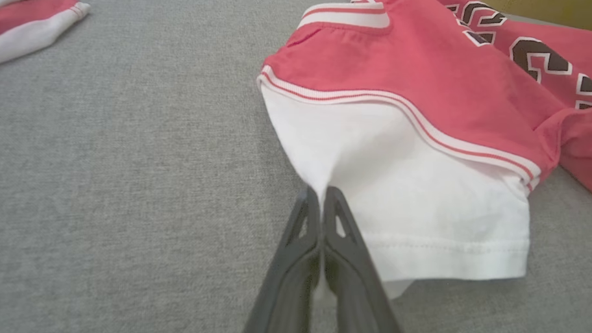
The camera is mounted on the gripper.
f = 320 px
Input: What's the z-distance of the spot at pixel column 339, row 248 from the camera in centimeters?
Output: 7.7 cm.
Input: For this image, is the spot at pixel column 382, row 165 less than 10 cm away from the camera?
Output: No
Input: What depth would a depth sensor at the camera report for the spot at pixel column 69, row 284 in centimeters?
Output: Around 11.3 cm.
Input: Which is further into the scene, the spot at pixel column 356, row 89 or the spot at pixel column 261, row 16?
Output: Probably the spot at pixel column 261, row 16.
